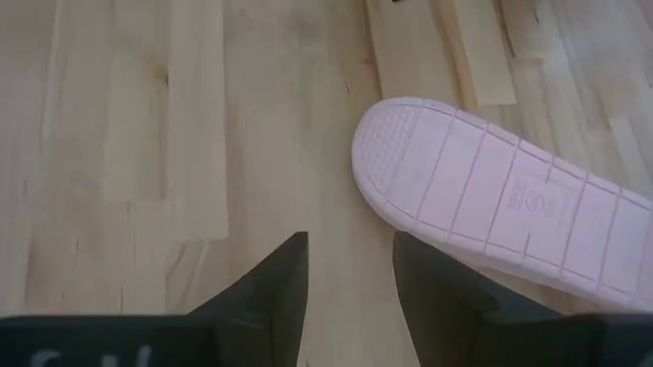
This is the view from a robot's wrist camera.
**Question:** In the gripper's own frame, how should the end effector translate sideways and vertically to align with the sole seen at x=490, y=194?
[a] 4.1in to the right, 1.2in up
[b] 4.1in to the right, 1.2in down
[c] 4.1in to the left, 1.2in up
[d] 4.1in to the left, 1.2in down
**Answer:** b

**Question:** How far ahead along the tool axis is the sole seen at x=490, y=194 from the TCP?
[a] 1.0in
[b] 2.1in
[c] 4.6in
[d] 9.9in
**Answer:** c

